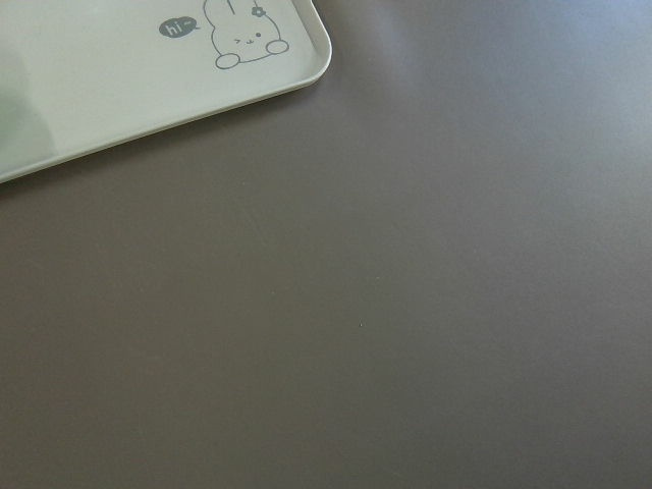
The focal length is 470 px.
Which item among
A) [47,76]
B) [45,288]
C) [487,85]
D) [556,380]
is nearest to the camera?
[45,288]

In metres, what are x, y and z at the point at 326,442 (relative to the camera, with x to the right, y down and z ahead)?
(0.000, 0.130, 0.315)

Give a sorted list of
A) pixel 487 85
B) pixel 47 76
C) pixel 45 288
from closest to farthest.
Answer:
pixel 45 288 < pixel 47 76 < pixel 487 85

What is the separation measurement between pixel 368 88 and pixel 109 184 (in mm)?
209

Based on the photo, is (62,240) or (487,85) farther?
(487,85)

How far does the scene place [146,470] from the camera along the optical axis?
28.9 cm

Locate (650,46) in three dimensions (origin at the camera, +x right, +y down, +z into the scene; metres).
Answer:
(0.317, -0.197, 0.459)

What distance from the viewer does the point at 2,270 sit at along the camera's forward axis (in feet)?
0.976

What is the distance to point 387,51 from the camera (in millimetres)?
394

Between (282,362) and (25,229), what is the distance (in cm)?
18.8

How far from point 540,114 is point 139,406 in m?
0.390

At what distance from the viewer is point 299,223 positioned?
345 millimetres

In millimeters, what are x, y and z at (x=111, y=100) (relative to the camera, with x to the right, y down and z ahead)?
(-151, -103, 333)

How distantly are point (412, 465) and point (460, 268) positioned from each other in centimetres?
14.6

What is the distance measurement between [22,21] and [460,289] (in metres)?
0.372

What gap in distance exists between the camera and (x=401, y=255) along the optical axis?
0.356 metres

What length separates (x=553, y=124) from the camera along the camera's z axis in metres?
0.413

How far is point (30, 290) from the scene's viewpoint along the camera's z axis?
0.978ft

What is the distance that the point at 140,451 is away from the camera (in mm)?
291

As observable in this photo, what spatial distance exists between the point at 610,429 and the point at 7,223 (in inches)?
17.82

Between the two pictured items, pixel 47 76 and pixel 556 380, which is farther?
pixel 556 380

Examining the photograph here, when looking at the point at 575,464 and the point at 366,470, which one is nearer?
the point at 366,470

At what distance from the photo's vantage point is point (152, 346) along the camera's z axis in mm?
306
